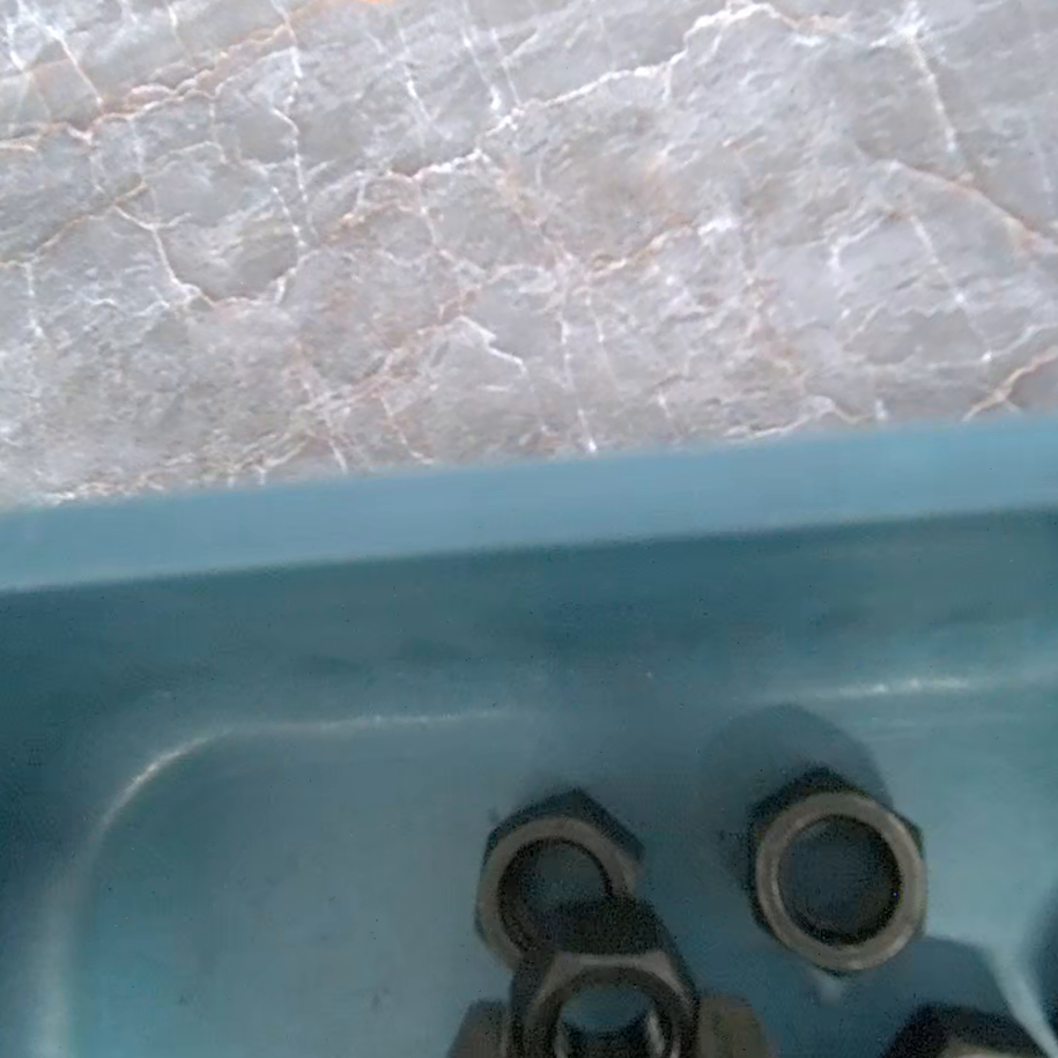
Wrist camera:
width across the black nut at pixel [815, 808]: 0.9 in
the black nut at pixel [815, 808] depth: 3.8 in
